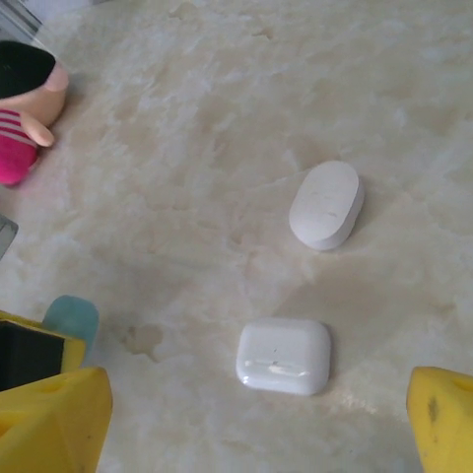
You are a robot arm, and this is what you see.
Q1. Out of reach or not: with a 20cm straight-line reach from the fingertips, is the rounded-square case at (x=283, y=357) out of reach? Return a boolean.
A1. False

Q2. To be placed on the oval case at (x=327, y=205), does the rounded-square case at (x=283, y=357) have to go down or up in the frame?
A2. up

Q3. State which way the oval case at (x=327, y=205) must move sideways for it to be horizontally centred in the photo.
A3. left

